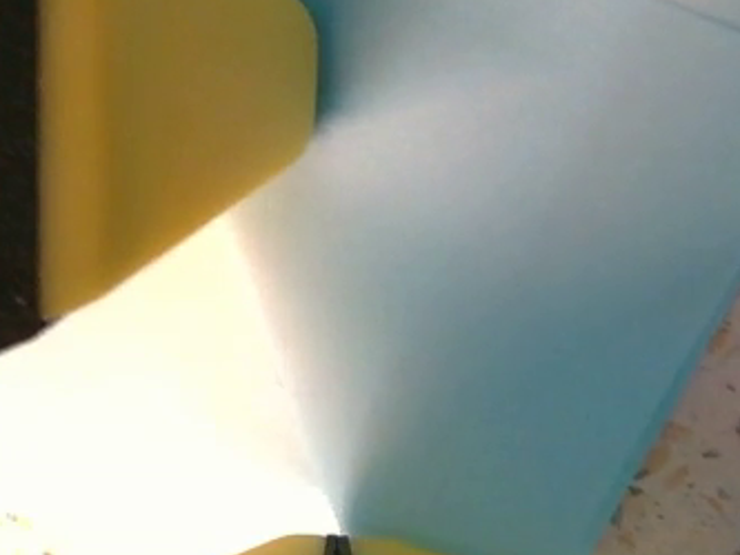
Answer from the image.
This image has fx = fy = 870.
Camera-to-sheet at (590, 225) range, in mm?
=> 85
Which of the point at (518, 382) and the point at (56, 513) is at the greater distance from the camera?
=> point at (56, 513)
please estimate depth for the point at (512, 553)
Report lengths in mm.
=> 98
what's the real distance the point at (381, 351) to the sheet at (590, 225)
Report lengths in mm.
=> 28
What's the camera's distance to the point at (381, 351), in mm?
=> 99
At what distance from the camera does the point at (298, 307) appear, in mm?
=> 102
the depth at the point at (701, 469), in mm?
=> 87
